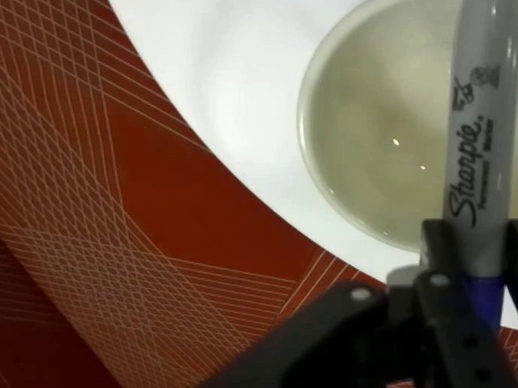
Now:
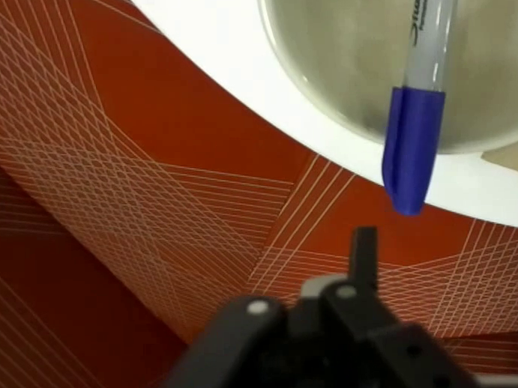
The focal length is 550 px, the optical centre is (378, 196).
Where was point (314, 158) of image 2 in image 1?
[319, 255]
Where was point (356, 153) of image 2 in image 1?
[364, 253]
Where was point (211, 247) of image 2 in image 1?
[208, 343]
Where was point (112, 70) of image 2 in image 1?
[137, 170]
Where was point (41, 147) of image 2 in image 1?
[57, 238]
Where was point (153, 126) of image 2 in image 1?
[167, 223]
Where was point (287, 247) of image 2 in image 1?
hidden
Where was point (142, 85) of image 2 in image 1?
[162, 184]
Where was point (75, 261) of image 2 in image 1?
[72, 353]
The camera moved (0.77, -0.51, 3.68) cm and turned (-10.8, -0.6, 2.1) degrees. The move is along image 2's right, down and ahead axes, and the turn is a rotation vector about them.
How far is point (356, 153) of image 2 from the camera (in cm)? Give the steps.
In image 1: (364, 253)
Lens distortion: small
Without the rotation = (364, 253) rotated by (10.8, 0.6, -2.1) degrees = (370, 149)
Parallax in x = 370 - 356 = 14 px
Pixels from centre = 370 - 378 = -8 px
Depth = (focal length * move right - pixels from centre * move ahead) / parallax = (550 * 0.77 - (-8) * 3.68) / 14 = (423.5 - (-29.44)) / 14 = 452.94 / 14 = 32.4 cm
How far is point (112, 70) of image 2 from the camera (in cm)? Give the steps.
In image 1: (137, 170)
Lens distortion: small
Without the rotation = (137, 170) rotated by (10.8, 0.6, -2.1) degrees = (135, 73)
Parallax in x = 135 - 112 = 23 px
Pixels from centre = 135 - 378 = -243 px
Depth = (focal length * move right - pixels from centre * move ahead) / parallax = (550 * 0.77 - (-243) * 3.68) / 23 = (423.5 - (-894.24)) / 23 = 1317.74 / 23 = 57.3 cm
